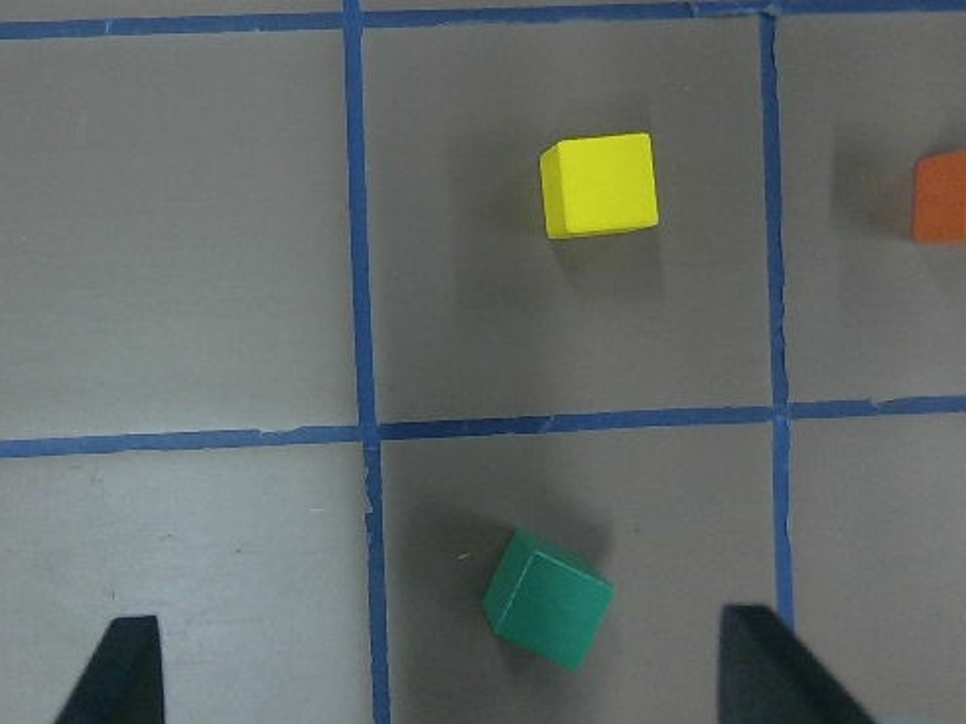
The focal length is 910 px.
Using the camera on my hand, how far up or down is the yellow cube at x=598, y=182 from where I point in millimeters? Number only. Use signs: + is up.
+84

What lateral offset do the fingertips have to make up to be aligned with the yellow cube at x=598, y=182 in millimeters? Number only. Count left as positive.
-109

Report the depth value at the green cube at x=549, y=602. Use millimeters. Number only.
480

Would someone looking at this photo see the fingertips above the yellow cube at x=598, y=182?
no

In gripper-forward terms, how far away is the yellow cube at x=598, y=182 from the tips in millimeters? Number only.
334

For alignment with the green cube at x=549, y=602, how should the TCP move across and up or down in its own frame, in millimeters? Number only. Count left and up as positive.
[-83, -135]

